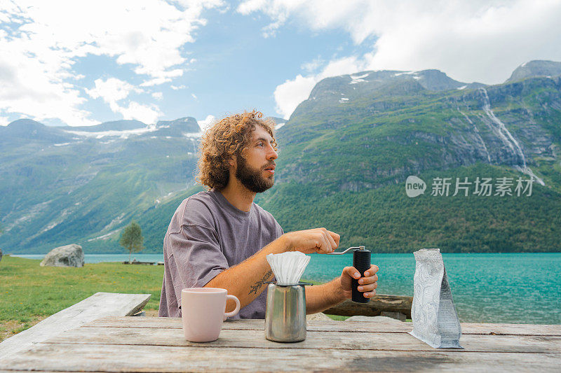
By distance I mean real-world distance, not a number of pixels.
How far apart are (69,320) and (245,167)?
2309 mm

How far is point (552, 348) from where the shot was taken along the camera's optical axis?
125 cm

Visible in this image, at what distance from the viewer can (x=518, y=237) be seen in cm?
7856

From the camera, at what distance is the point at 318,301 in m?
2.09

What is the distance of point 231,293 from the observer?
64.4 inches

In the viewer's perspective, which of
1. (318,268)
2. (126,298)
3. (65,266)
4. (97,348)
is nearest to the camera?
(97,348)

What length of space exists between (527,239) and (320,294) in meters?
96.1

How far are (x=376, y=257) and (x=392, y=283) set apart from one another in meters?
45.0

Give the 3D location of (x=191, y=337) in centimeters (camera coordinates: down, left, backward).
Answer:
(54, 31, -117)

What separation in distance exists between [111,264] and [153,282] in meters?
15.6

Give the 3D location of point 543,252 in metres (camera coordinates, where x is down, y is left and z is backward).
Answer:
(15.12, -60.39, -75.88)

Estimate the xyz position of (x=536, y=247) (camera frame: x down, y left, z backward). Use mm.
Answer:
(14141, -59246, -76688)

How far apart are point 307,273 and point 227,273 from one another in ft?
97.8

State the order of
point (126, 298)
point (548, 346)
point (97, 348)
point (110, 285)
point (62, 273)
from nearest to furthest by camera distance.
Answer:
point (97, 348), point (548, 346), point (126, 298), point (110, 285), point (62, 273)

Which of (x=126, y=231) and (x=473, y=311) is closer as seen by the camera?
(x=473, y=311)

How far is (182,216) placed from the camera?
1971 mm

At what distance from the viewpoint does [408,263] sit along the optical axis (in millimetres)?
46250

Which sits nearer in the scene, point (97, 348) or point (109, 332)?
point (97, 348)

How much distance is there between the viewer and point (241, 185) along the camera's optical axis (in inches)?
96.7

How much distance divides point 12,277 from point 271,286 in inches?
649

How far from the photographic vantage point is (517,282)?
28141 millimetres

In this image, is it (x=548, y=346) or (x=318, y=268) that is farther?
(x=318, y=268)

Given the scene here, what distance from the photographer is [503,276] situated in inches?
1294
